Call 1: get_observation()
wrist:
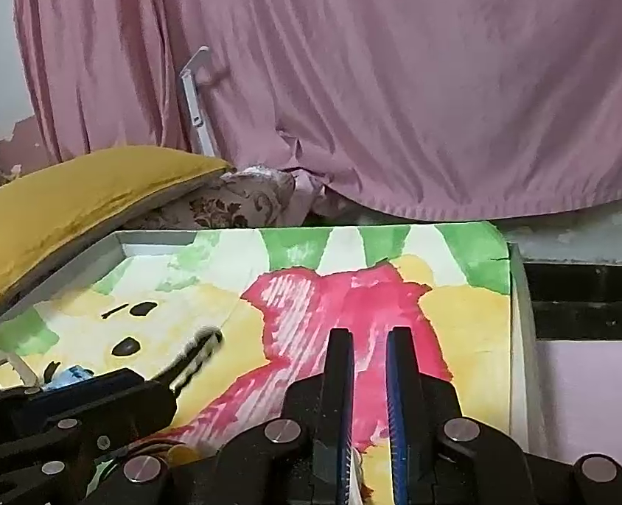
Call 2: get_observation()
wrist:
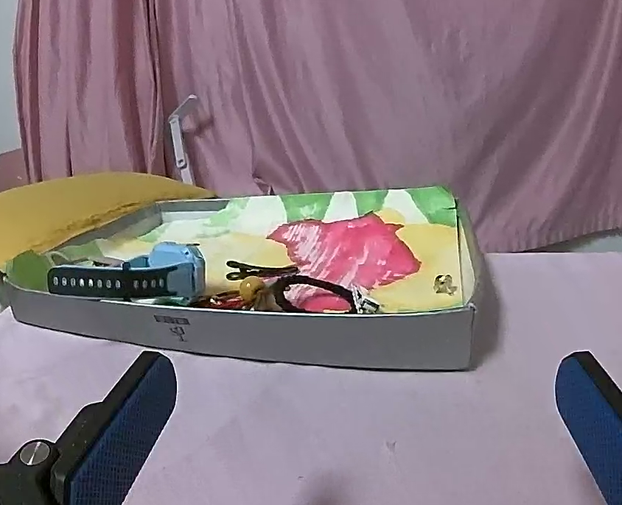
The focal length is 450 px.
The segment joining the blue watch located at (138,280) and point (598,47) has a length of 54.3 inches.
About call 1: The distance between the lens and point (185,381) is 10.0 inches.
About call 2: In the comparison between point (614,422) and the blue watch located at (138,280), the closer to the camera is point (614,422).
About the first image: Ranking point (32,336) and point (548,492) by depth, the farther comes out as point (32,336).
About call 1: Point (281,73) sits 50.1 inches from the camera.
